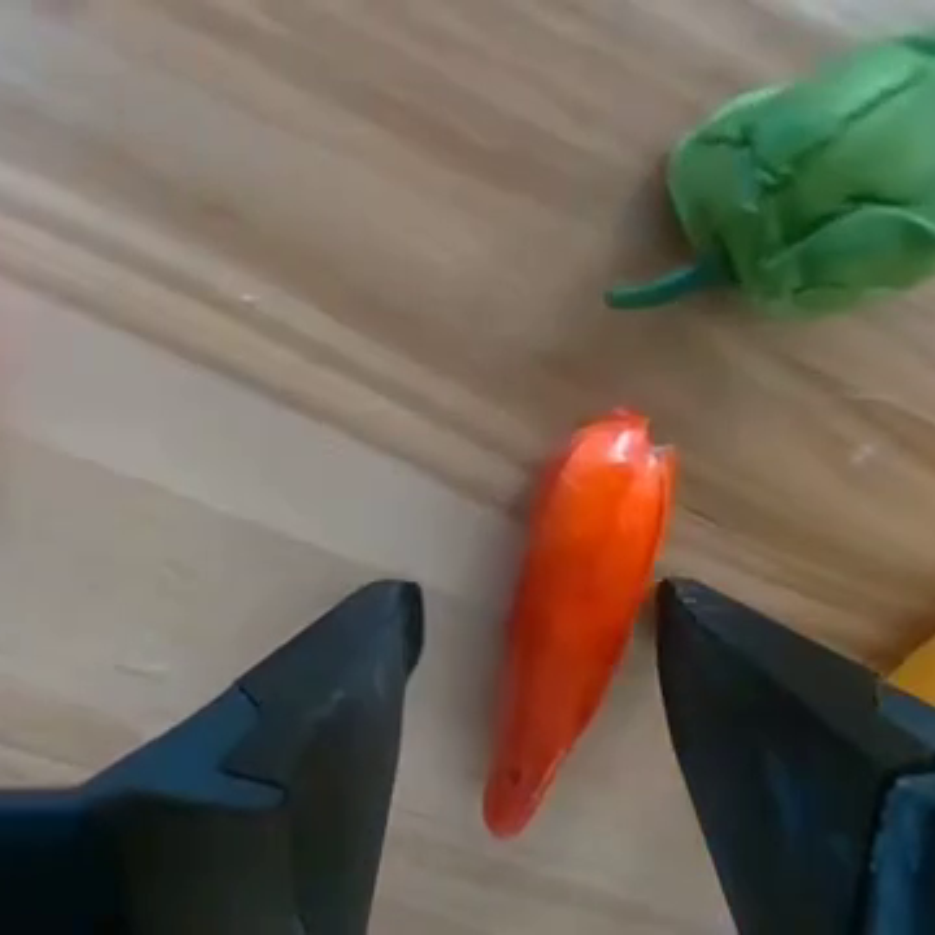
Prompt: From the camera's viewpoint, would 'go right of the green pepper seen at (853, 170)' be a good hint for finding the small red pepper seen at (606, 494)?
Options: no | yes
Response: no

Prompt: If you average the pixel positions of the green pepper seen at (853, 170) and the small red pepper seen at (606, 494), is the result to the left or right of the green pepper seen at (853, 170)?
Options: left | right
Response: left

